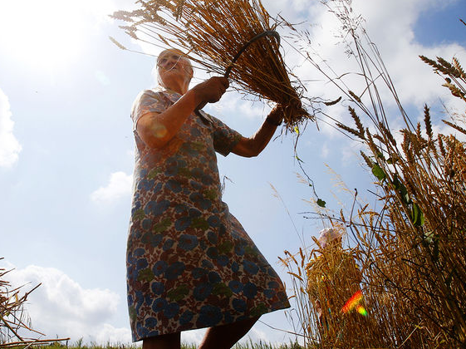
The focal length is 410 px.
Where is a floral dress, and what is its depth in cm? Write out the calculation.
Pixel: (188, 234)
Edge pixels: (161, 87), (206, 326)
Span in the image = √((206 - 161)² + (326 - 87)²) = 243 px
Actual span ≈ 95.0 cm
Depth = focal length · actual span / span in the image = 410 · 95.0 / 243 = 160.3 cm
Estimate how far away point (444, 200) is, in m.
1.143
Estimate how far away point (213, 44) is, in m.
1.853
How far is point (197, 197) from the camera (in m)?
1.670
